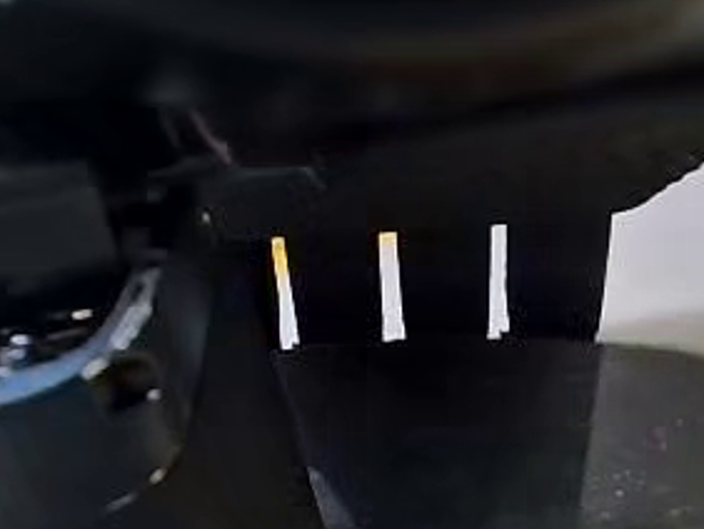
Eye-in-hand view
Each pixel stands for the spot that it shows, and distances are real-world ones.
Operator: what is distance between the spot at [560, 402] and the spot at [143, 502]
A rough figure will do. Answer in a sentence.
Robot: That's roughly 2 inches.
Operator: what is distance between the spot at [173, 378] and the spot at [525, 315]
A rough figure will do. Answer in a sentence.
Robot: That's roughly 3 inches.
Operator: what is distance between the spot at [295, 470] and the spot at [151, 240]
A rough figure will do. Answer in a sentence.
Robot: That's roughly 1 inch.
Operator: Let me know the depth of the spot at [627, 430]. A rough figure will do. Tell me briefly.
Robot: Maybe 4 inches.
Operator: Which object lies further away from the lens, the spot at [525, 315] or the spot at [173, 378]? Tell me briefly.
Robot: Looks like the spot at [525, 315].
